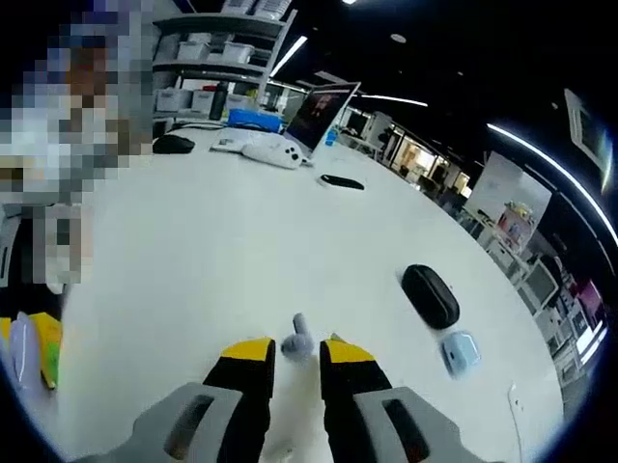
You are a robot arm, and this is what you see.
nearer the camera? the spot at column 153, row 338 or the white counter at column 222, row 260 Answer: The spot at column 153, row 338.
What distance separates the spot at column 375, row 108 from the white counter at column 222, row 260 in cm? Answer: About 642.7 centimeters.
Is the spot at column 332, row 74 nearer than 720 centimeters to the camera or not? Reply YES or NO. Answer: YES.
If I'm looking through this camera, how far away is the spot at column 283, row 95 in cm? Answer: About 472.1 centimeters.
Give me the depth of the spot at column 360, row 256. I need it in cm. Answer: About 23.8 centimeters.
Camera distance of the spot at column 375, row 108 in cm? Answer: About 471.2 centimeters.
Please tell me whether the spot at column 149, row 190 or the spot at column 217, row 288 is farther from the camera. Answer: The spot at column 149, row 190.
